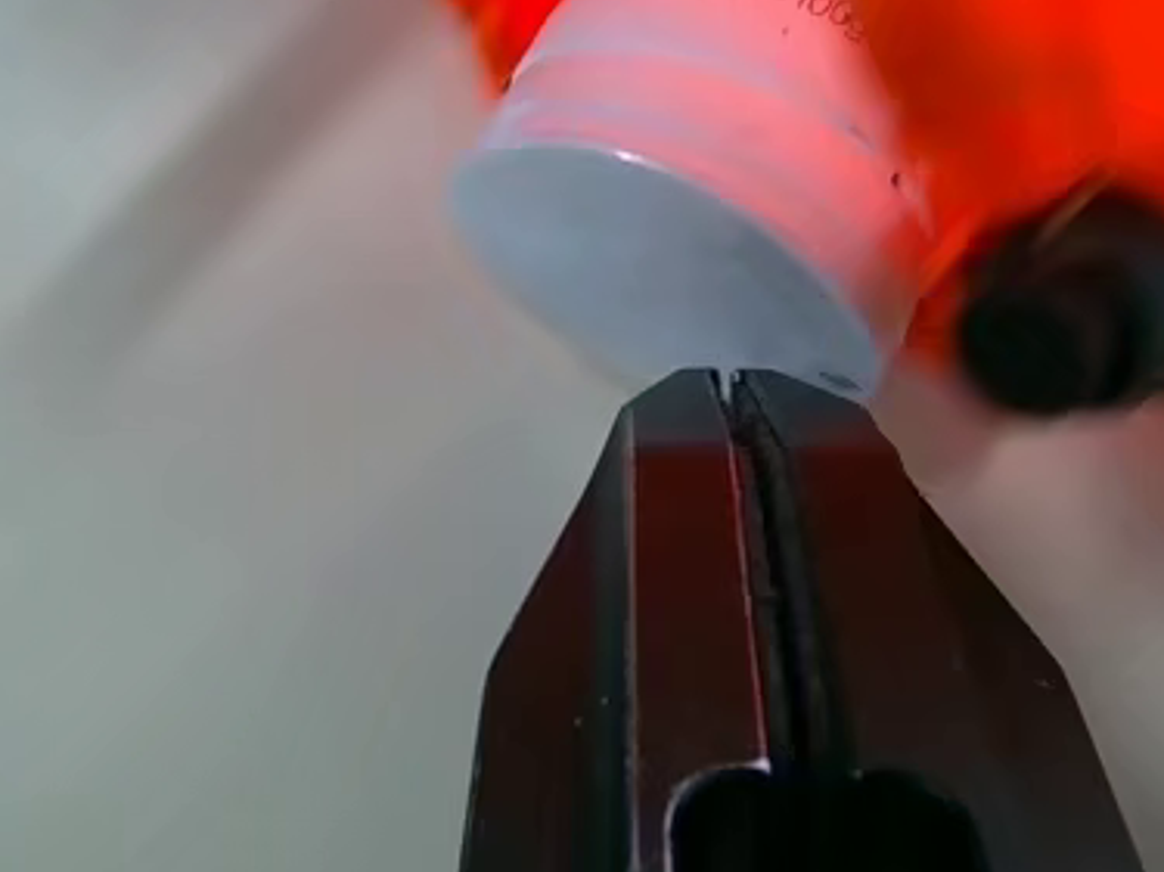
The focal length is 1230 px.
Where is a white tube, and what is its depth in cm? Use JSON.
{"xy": [715, 131], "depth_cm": 9.8}
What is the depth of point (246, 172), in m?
0.138
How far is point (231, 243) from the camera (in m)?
0.133
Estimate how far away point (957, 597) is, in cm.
6.6
